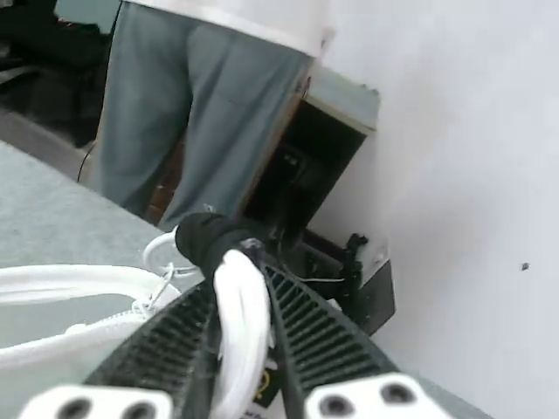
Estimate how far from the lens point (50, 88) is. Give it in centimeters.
168.7 cm
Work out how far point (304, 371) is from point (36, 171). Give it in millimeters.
564 mm
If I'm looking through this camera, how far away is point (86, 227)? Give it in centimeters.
48.8 cm
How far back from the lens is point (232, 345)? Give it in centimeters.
10.2 cm
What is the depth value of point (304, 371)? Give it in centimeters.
8.7 cm
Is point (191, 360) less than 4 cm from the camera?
No
